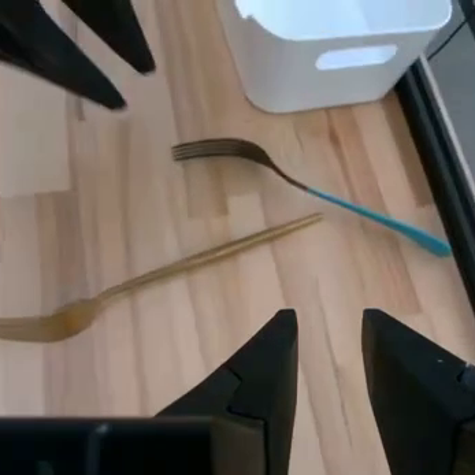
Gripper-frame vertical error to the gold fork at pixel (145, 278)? Down by 56 millimeters
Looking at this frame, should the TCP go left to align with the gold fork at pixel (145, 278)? Yes
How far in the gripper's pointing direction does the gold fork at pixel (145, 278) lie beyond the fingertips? 151 millimeters
